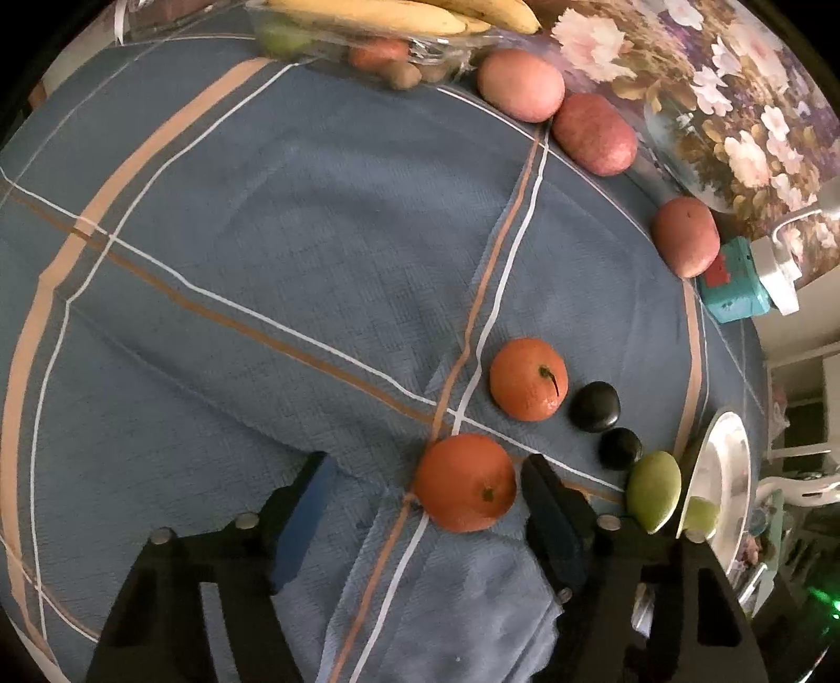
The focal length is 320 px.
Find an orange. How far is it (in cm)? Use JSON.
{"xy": [465, 481], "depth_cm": 10.6}
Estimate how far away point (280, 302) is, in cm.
12.0
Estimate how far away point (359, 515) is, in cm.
11.7
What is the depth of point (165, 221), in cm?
10.4
